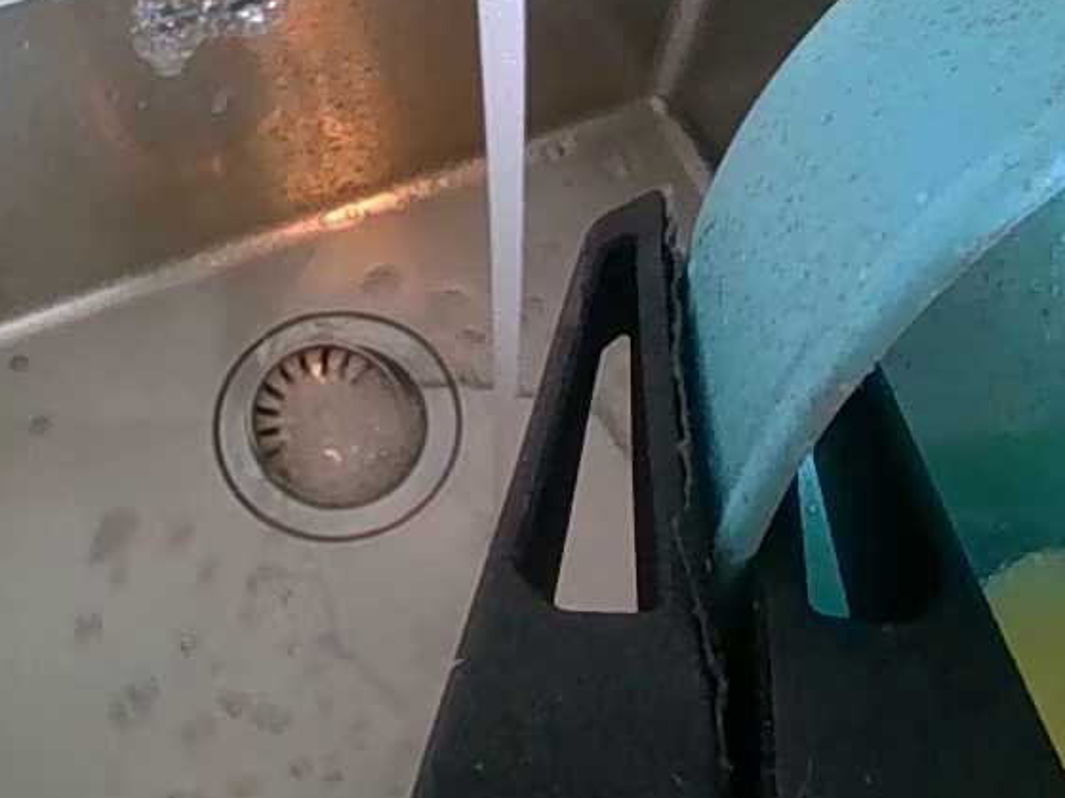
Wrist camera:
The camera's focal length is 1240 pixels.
Query: Is the round drain neither left of the centre nor in the exact middle of the photo? Format: JSON
Result: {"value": "no"}
Query: Compared with the left side of the image, does the right side show more or less of the round drain? Format: JSON
Result: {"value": "less"}
